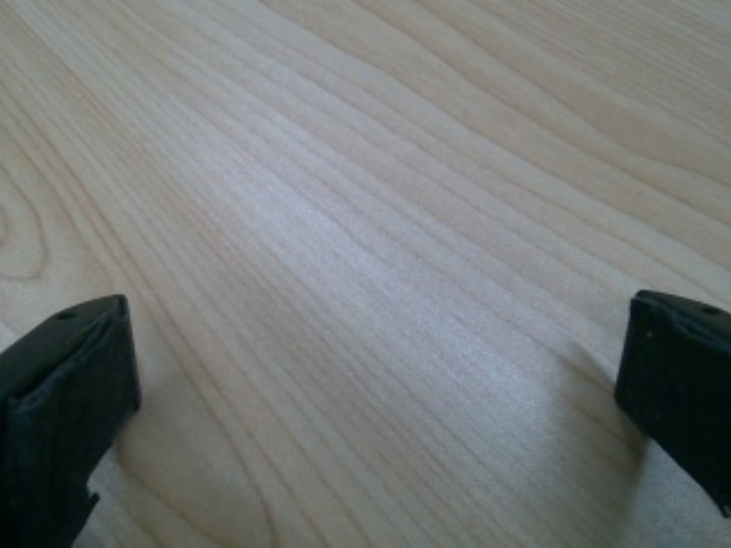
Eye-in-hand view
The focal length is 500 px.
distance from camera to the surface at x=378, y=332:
102 millimetres
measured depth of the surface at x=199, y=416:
92 millimetres
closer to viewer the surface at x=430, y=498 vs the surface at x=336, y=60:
the surface at x=430, y=498
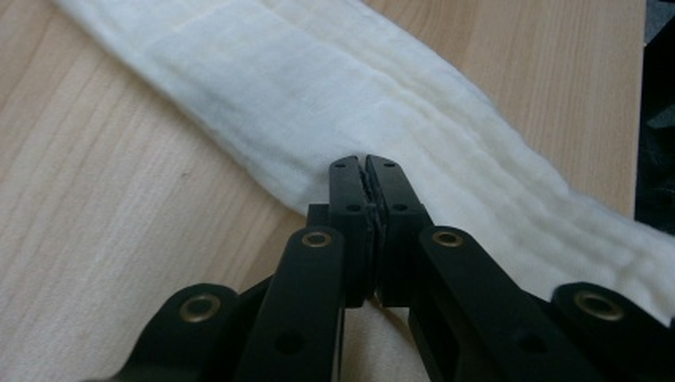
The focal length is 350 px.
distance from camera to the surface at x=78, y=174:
106 millimetres
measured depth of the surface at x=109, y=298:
97 millimetres
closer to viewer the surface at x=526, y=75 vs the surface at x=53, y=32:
the surface at x=53, y=32
